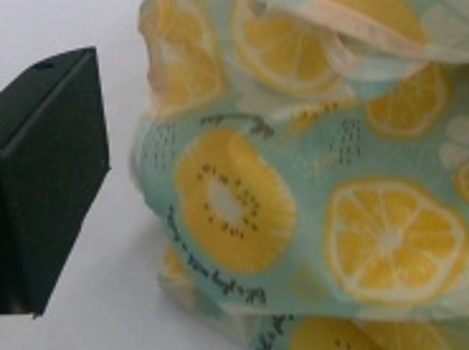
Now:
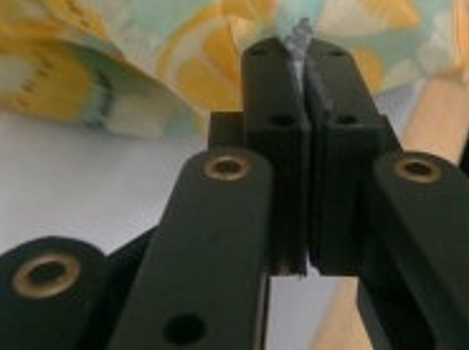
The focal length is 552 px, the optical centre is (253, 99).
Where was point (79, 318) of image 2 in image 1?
on the gripper
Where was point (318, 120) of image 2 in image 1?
on the gripper
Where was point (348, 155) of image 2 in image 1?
on the gripper
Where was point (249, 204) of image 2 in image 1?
on the gripper
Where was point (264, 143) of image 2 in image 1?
on the gripper
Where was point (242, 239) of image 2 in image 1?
on the gripper
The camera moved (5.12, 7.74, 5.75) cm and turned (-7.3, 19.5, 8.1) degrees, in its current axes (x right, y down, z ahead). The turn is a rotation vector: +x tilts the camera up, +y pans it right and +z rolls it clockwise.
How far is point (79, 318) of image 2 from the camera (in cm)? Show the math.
In image 1: it moves with the camera, so can't triangulate
Depth: about 5.5 cm
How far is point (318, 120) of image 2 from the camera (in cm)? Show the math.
In image 1: it moves with the camera, so can't triangulate
Depth: about 8.9 cm
